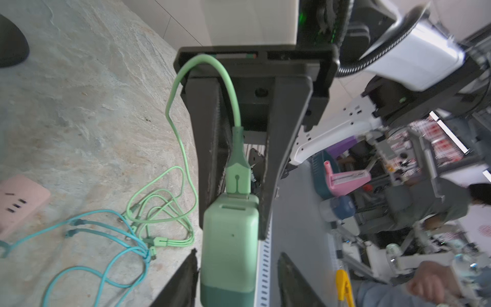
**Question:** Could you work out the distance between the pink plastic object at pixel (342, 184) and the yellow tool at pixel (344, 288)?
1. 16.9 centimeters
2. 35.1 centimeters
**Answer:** 2.

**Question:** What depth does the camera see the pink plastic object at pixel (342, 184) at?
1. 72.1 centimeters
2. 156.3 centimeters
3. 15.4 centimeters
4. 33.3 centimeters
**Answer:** 1.

